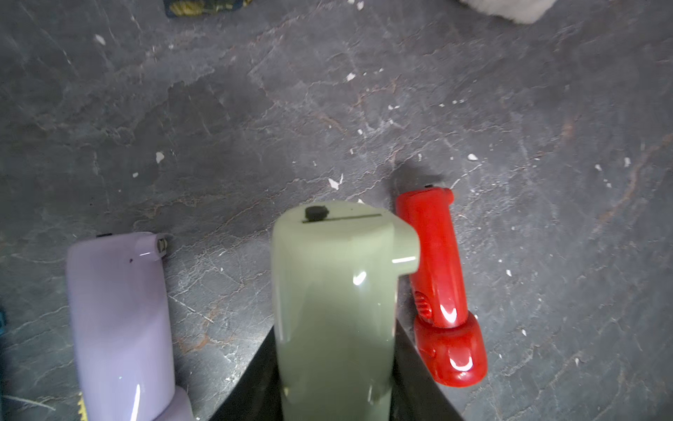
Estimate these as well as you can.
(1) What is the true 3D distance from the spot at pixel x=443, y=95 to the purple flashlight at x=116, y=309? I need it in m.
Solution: 0.255 metres
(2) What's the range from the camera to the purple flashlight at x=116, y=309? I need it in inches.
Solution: 4.6 inches
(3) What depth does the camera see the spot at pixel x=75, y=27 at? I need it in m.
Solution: 0.135 metres
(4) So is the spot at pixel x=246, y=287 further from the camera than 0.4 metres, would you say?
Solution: no
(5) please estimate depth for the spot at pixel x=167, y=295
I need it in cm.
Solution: 14.0 centimetres
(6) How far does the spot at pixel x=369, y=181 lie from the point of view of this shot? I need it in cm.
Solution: 18.2 centimetres
